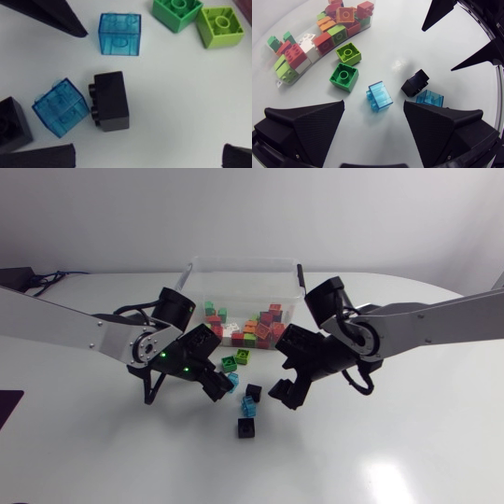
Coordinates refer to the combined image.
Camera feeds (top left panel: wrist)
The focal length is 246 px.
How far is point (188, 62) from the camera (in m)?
0.205
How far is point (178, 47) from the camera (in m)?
0.210
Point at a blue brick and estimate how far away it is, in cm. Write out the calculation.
Pixel: (121, 33)
Edge pixels: (98, 34), (140, 34)
Size in pixels = 140 - 98 = 42 px
Actual size ≈ 3.1 cm
Distance = focal length · actual size / size in pixels = 246 · 3.1 / 42 = 18.2 cm
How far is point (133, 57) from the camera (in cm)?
20.2
